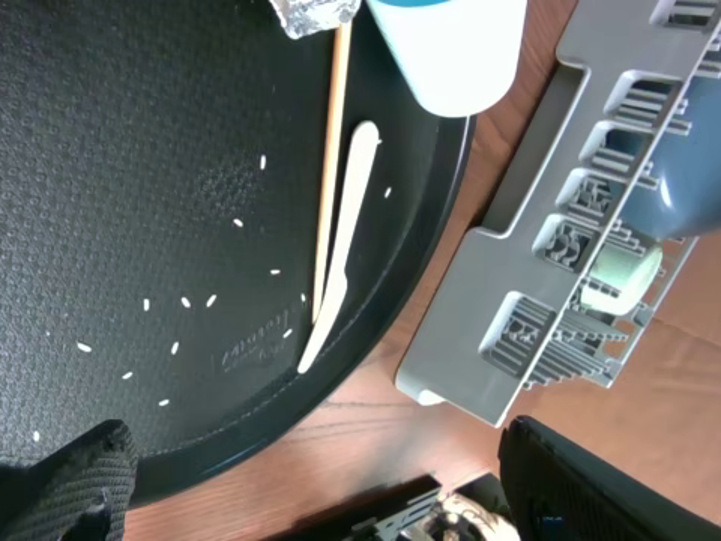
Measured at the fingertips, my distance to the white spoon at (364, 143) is 21.9 centimetres.
